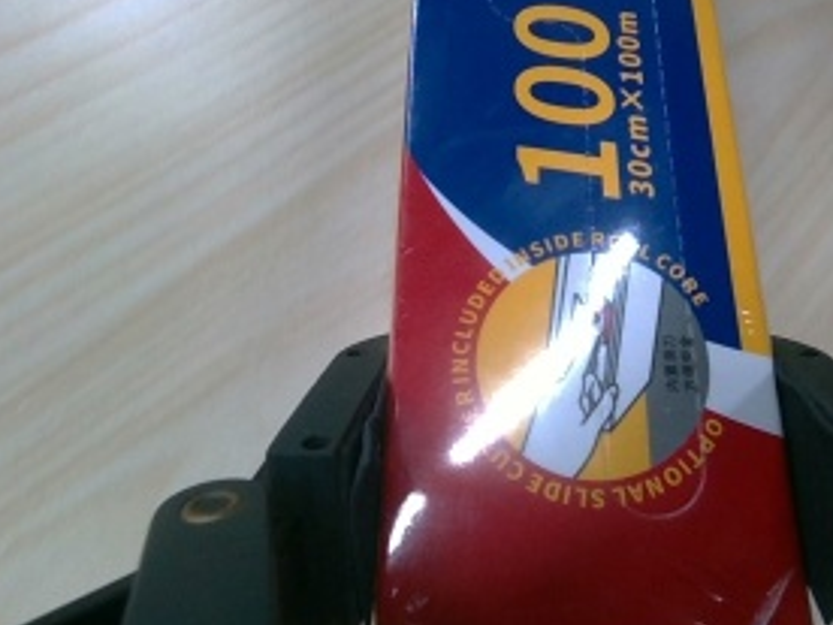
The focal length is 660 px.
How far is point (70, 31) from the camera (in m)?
0.159
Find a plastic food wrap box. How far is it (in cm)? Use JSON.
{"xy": [590, 535], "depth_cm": 7.7}
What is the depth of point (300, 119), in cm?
15.7
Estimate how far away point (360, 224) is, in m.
0.149
